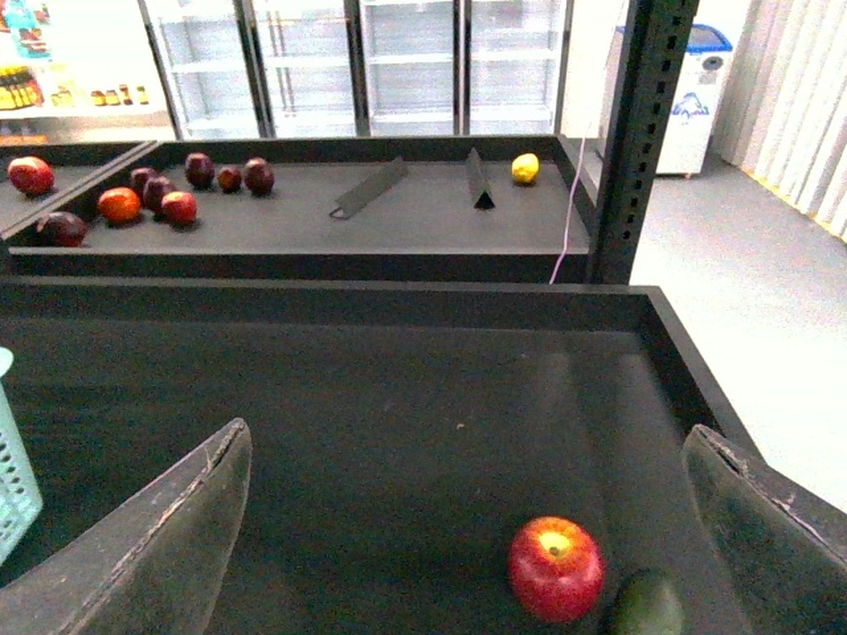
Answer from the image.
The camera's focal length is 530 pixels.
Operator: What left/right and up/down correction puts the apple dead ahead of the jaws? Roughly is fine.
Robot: Right by 0.10 metres, down by 0.32 metres
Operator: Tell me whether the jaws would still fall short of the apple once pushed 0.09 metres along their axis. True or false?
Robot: True
